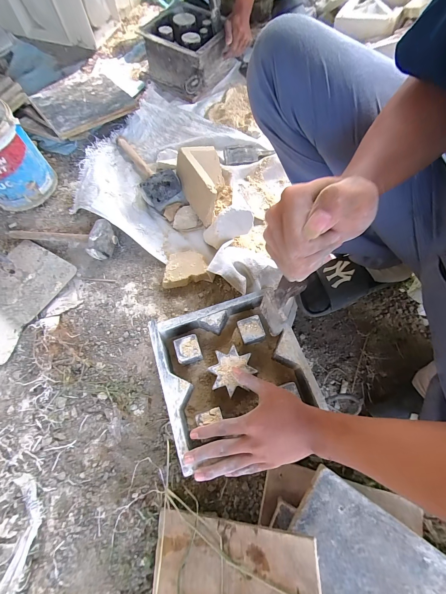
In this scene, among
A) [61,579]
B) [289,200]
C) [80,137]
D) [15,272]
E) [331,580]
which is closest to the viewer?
[289,200]

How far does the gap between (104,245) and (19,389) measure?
13.75 inches

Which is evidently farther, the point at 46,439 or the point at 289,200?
the point at 46,439

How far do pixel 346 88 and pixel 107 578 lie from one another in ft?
2.650

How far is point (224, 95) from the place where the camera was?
873 mm

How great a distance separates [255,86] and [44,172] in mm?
602

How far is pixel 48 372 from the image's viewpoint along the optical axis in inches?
20.91

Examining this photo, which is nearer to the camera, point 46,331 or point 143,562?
point 143,562

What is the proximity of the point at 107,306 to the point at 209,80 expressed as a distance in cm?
84.5

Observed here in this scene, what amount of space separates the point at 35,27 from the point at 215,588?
159.6 cm

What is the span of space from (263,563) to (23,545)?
0.393 metres

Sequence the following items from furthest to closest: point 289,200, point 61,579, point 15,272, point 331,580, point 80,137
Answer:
point 80,137 > point 15,272 > point 61,579 > point 331,580 > point 289,200

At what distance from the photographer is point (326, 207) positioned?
0.190 meters

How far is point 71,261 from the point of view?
2.142 ft

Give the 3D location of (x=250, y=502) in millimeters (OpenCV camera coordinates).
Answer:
(48, 357, 453)

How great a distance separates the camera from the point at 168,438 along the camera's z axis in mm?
496

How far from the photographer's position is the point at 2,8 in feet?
2.888

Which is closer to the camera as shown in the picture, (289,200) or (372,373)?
(289,200)

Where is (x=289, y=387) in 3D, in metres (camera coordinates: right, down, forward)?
(0.101, 0.138, 0.398)

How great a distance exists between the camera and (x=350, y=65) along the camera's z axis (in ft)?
1.123

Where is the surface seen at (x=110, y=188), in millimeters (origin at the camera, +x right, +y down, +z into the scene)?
(-299, -289, 696)

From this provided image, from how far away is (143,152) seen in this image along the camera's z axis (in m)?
0.785

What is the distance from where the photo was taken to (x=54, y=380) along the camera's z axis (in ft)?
1.744
